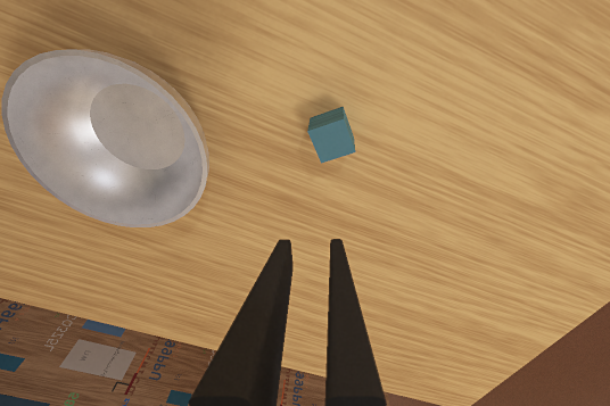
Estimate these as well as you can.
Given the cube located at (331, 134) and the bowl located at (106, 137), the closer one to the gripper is the cube.
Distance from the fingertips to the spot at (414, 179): 15.5 cm.
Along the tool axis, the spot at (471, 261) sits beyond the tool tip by 13.6 cm.
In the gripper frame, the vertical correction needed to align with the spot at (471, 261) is 12.4 cm down.
